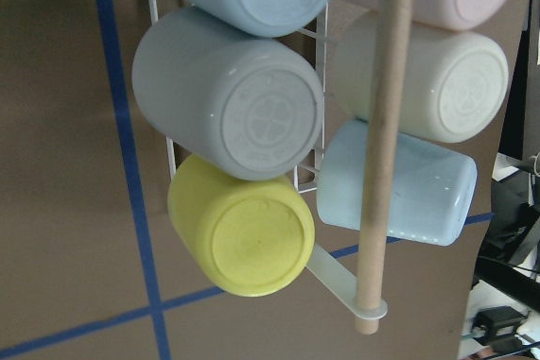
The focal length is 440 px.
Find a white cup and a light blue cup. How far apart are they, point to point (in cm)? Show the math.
White cup: pixel (232, 94), depth ≈ 16.8 cm
Light blue cup: pixel (268, 0), depth ≈ 16.6 cm
Gap across the image ≈ 3.8 cm
Depth gap = 16.8 - 16.6 = 0.2 cm
Total distance = √(gap across the image² + depth gap²) = √(3.8² + 0.2²) = 3.8 cm
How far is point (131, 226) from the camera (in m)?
0.344
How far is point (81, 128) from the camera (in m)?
0.301
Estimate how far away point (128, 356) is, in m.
0.387
